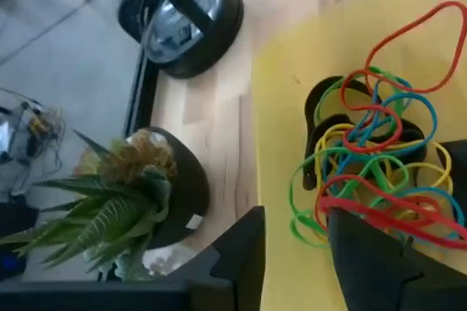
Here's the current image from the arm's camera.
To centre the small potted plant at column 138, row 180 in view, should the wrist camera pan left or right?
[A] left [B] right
[A]
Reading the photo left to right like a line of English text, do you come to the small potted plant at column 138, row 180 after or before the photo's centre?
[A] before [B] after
[A]
